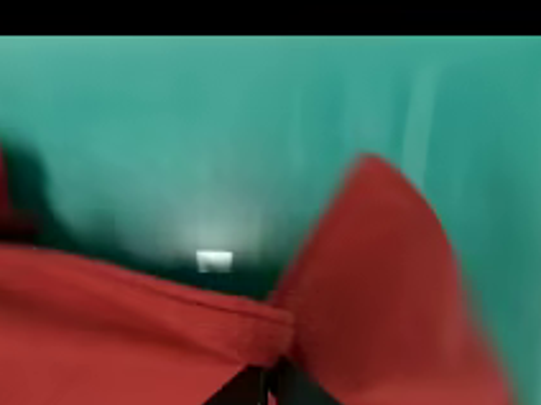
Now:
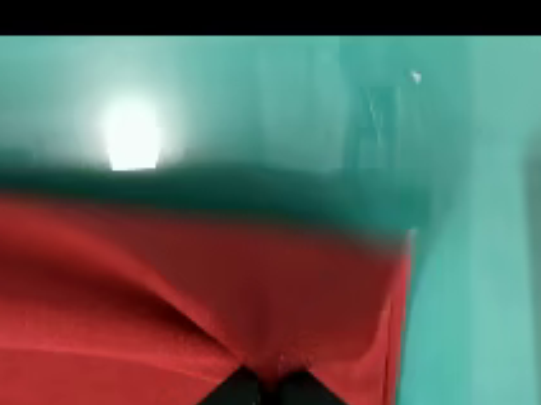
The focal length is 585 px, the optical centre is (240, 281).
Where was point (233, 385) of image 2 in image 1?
on the gripper
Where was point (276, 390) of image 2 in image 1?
on the gripper
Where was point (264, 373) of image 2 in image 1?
on the gripper
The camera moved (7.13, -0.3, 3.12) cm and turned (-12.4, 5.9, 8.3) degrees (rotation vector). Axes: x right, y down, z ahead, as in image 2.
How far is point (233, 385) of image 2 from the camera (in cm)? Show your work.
In image 1: it moves with the camera, so can't triangulate
Depth by eye ≈ 14.2 cm
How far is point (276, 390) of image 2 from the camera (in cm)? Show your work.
In image 1: it moves with the camera, so can't triangulate
Depth by eye ≈ 14.7 cm
